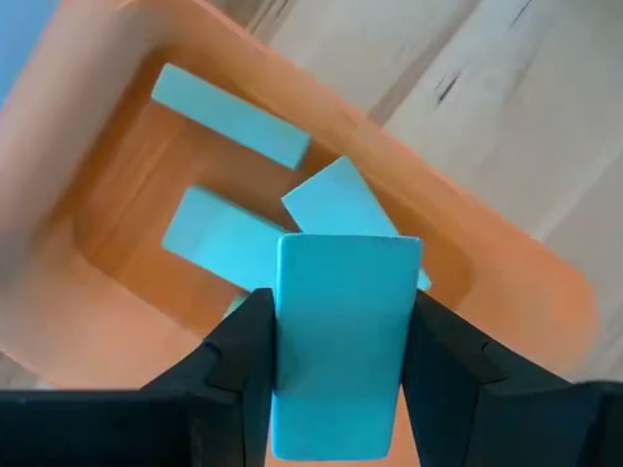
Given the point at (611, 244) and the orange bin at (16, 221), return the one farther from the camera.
point at (611, 244)

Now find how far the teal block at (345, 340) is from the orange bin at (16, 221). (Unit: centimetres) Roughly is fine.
14

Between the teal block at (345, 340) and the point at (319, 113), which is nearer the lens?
teal block at (345, 340)

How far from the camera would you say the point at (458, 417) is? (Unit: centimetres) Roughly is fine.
7

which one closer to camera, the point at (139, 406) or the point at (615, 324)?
point at (139, 406)

